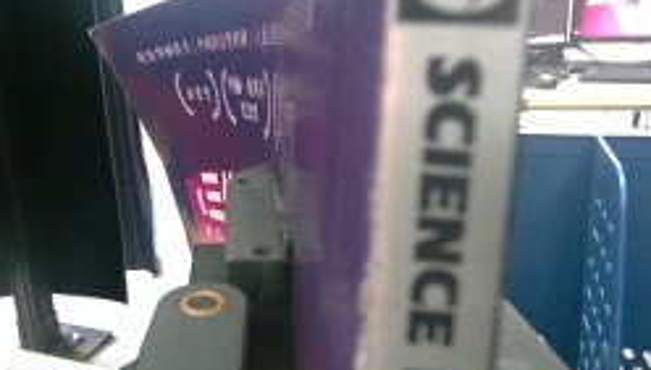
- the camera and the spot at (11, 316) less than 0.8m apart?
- no
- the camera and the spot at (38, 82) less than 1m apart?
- no
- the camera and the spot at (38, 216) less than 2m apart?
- yes
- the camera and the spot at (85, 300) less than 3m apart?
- yes
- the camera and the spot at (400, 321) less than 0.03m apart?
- no
